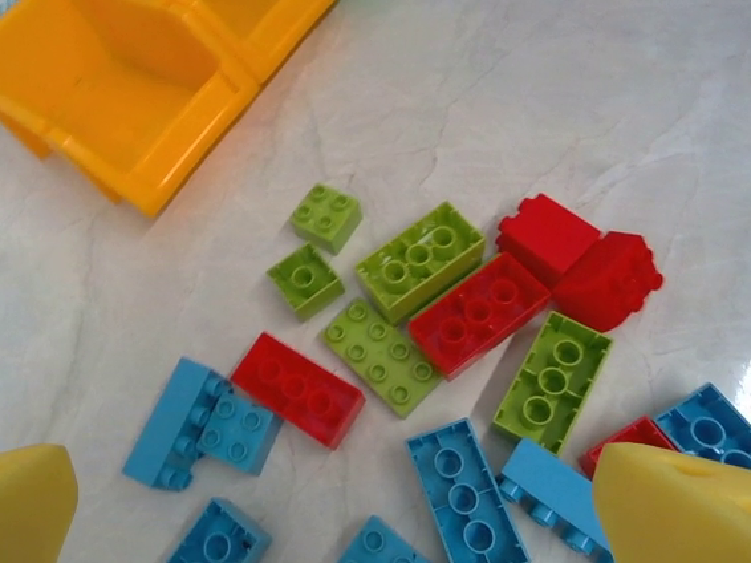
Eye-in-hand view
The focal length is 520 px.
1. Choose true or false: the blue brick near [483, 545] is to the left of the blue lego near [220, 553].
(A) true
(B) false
(B)
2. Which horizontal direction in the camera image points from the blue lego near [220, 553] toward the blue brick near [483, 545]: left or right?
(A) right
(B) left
(A)
